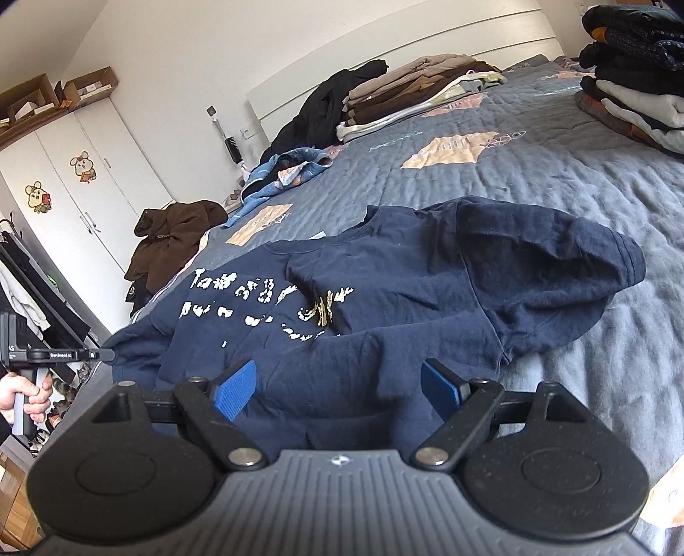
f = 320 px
**Can you tell how far the surface at x=377, y=280 is from the camera, in cm?**
29.3 cm

**From where this photo was taken, how far away is the surface at x=331, y=70, in cm?**
140.6 cm

**please estimate depth for the surface at x=332, y=116
[cm]**
117.6 cm

**Please report the distance between the lens and the surface at x=506, y=417. [cm]**
8.3 cm

**Measure the straight-line distance from the surface at x=506, y=417 to the surface at x=377, y=280. [cm]**
21.6 cm

